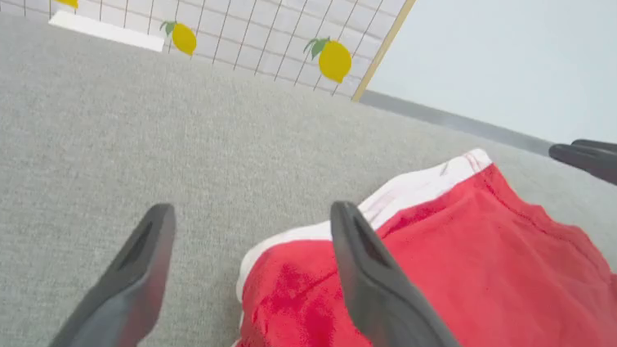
range the surface at (501, 118) to the garment at (499, 299) (metres): 1.16
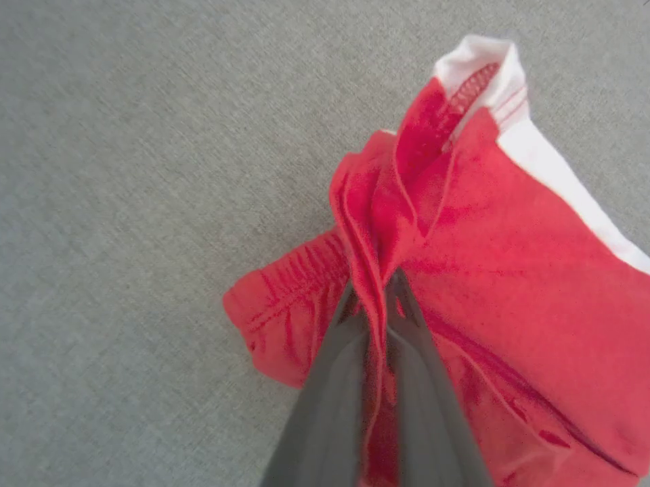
range the surface at (386, 66) to the surface at (556, 94) (metres): 0.09
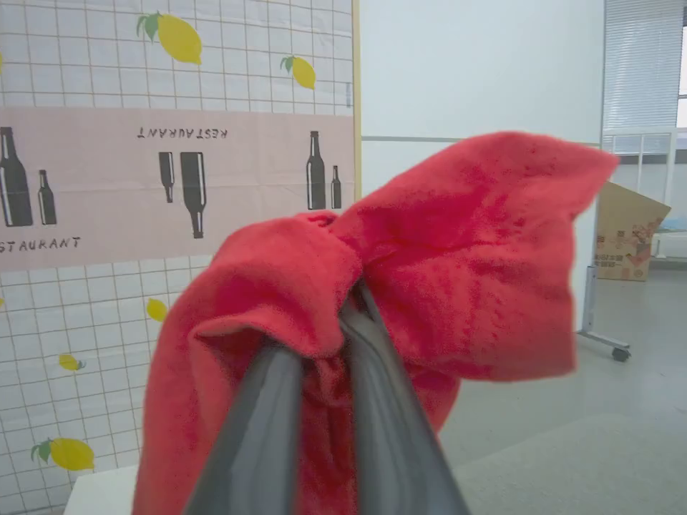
range the wall cloth at (69, 178) to the cardboard box at (630, 232) (metres): 3.00
